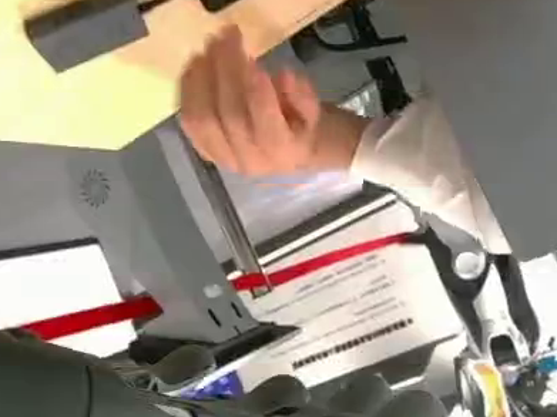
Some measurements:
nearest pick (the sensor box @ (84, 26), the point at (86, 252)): the sensor box @ (84, 26)
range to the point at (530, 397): 1.94 m
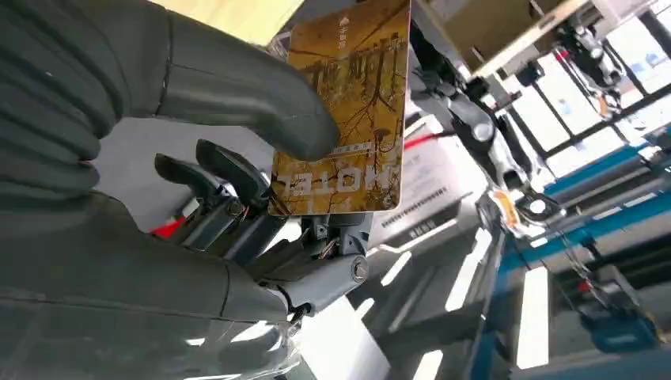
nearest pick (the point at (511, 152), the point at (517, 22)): the point at (511, 152)
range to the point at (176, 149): 2.32 m
